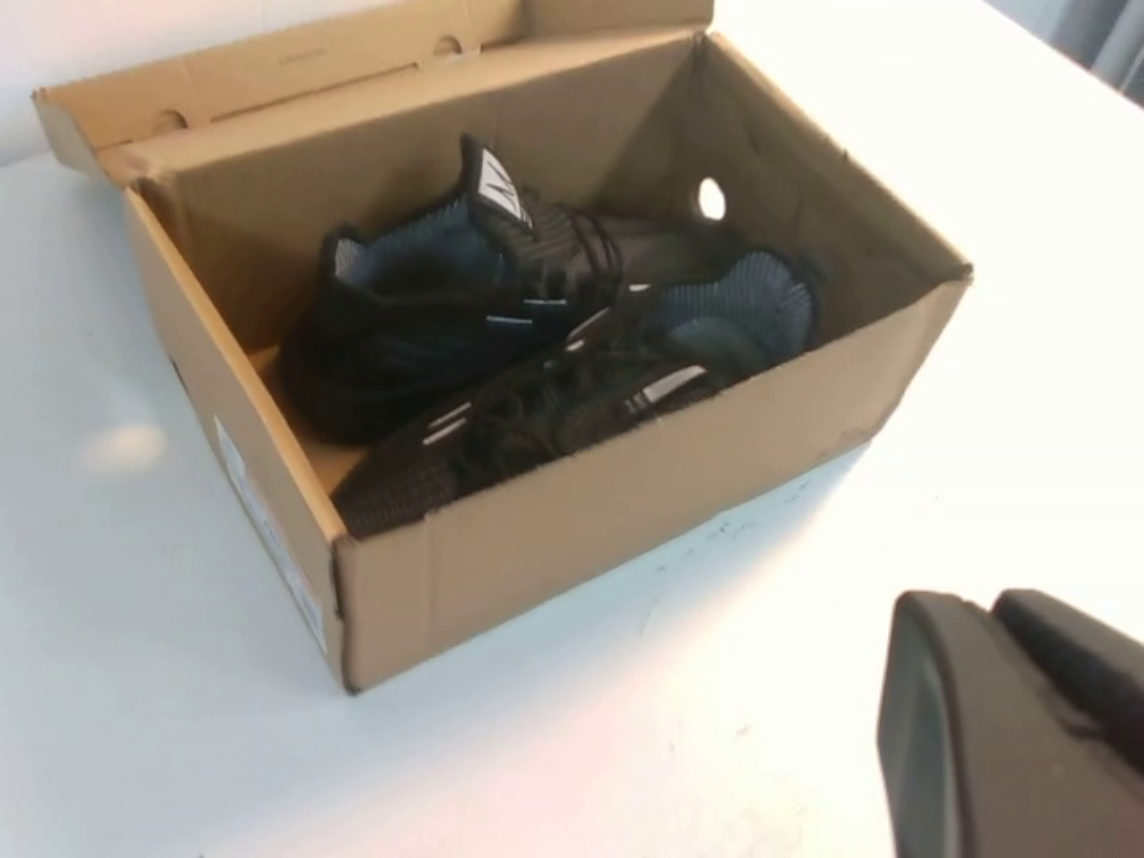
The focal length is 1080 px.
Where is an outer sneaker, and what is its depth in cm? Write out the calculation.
Position in the image: (656, 353)
Edge pixels: (345, 479), (804, 285)
Apparent size = sqrt((804 - 345)**2 + (479 - 285)**2) = 498 px
Real size ~ 22.8 cm
Distance from the camera = focal length * real size / apparent size = 1080 * 22.8 / 498 = 49.4 cm
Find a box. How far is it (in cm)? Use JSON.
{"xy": [252, 143], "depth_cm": 49.7}
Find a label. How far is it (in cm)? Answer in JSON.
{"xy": [260, 513], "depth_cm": 48.8}
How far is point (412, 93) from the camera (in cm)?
54.4
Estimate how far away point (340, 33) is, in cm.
66.2
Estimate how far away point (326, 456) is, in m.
0.55
